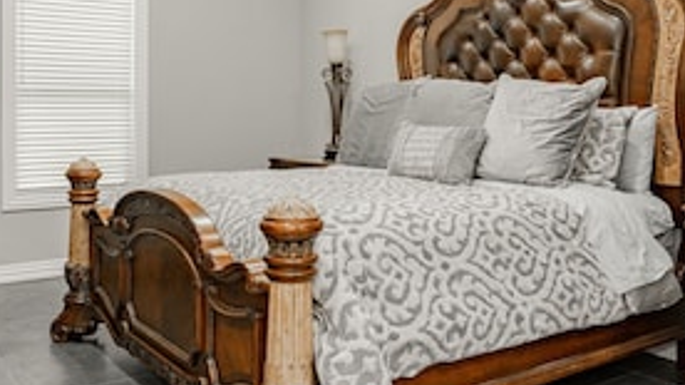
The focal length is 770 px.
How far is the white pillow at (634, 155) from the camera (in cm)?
338.1
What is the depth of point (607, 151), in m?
3.36
